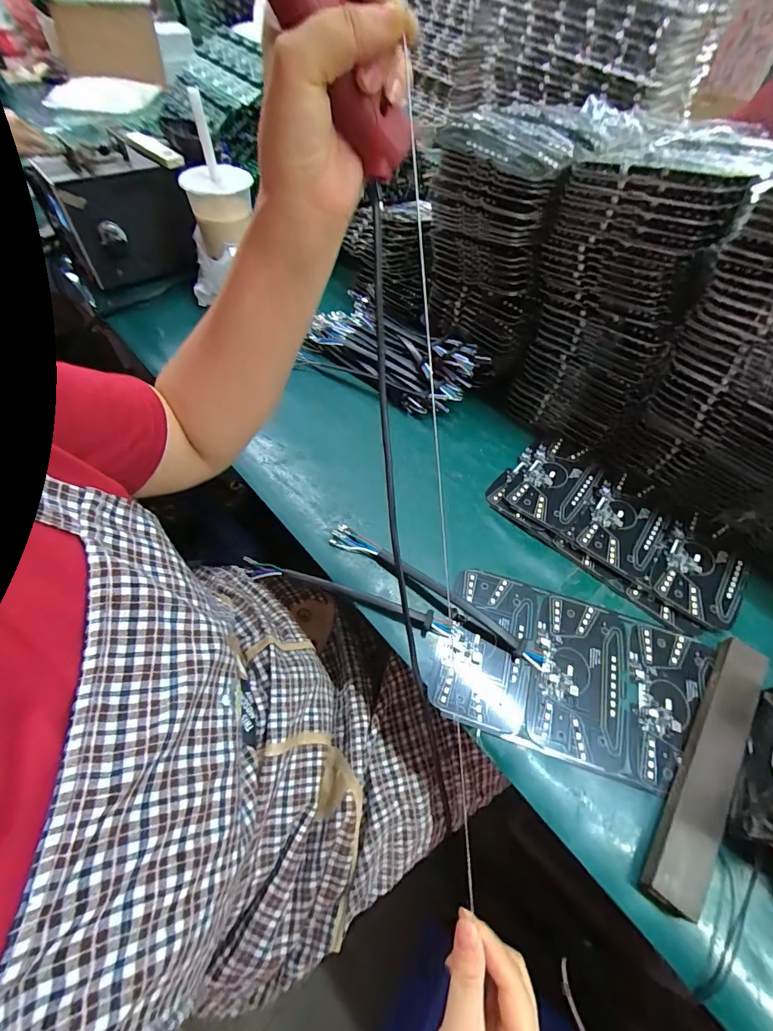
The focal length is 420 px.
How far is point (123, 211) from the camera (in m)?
0.52
